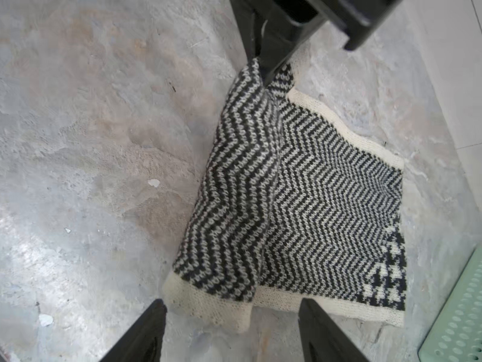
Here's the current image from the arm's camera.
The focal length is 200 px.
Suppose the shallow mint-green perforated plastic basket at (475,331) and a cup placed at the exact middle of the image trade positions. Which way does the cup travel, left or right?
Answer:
right
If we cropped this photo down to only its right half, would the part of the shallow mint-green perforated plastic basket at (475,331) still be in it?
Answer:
yes
